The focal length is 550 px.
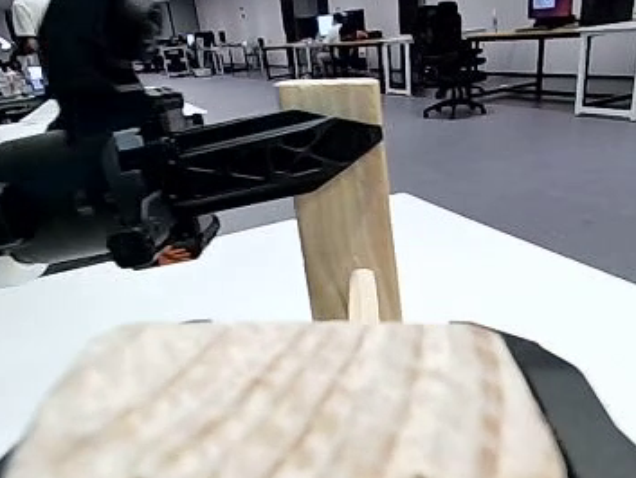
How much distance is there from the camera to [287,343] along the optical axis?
0.224ft

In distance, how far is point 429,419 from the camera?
5.8 centimetres

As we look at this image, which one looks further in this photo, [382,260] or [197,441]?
[382,260]

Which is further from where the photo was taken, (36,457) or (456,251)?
(456,251)

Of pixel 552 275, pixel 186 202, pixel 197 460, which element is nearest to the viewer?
pixel 197 460

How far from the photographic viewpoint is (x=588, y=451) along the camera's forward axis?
0.185 ft

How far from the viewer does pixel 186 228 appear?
0.210 metres

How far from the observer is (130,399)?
0.062 m

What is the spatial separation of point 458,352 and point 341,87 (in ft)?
0.503

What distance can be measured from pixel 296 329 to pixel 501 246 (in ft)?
2.066

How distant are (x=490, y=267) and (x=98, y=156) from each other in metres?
0.487

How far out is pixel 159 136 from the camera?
7.94 inches

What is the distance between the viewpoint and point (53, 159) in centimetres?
20.5

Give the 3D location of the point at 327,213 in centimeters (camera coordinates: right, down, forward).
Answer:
(0.4, -0.9, 21.2)

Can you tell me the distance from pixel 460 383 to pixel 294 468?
2.3 cm

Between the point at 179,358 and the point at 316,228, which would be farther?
the point at 316,228

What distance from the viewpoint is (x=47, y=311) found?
24.34 inches

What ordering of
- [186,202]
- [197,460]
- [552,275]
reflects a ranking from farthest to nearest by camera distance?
[552,275] → [186,202] → [197,460]

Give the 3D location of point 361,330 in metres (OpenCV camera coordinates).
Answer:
(0.006, 0.012, 0.070)

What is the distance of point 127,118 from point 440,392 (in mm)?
174

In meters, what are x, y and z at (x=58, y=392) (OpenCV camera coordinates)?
(-0.030, 0.018, 0.064)

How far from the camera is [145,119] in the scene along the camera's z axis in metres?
0.202

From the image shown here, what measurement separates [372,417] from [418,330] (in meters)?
0.016
